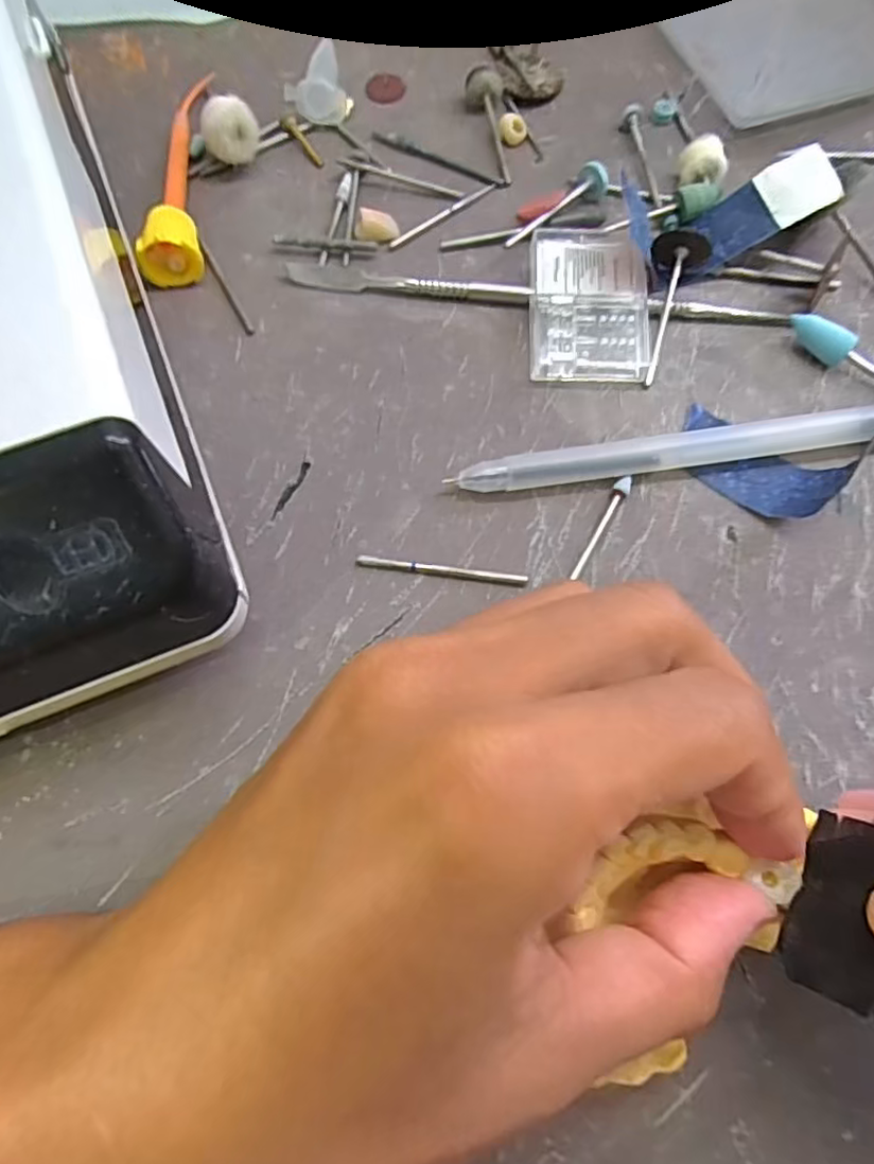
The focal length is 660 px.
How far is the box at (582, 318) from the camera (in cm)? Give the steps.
Edge pixels: (587, 233), (587, 384)
Physical span ≈ 4.4 cm
Span in pixels = 384 − 233 = 151 px
Depth = focal length × physical span ÷ span in pixels = 660 × 4.4 ÷ 151 = 19.2 cm
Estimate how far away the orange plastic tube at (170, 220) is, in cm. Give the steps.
Edge pixels: (192, 87), (185, 288)
Physical span ≈ 6.3 cm
Span in pixels = √((192 − 185)² + (288 − 87)²) = 201 px
Depth = focal length × physical span ÷ span in pixels = 660 × 6.3 ÷ 201 = 20.7 cm
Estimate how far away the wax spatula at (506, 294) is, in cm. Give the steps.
Edge pixels: (283, 274), (790, 323)
Physical span ≈ 15.4 cm
Span in pixels = √((790 − 283)² + (323 − 274)²) = 509 px
Depth = focal length × physical span ÷ span in pixels = 660 × 15.4 ÷ 509 = 20.0 cm
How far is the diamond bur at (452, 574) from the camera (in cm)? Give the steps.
Edge pixels: (355, 561), (528, 582)
Physical span ≈ 4.5 cm
Span in pixels = √((528 − 355)² + (582 − 561)²) = 174 px
Depth = focal length × physical span ÷ span in pixels = 660 × 4.5 ÷ 174 = 17.1 cm
